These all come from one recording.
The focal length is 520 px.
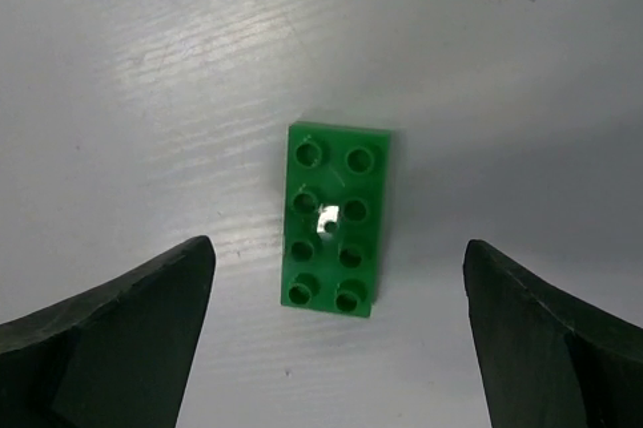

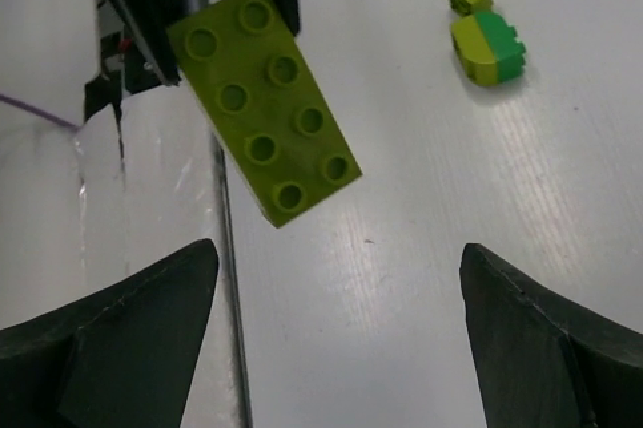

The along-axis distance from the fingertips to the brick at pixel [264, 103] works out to 2.8 centimetres.
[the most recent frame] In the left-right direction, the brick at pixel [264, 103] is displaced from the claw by 2.0 centimetres to the left.
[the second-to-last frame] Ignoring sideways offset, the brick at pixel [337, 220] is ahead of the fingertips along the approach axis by 1.8 centimetres.
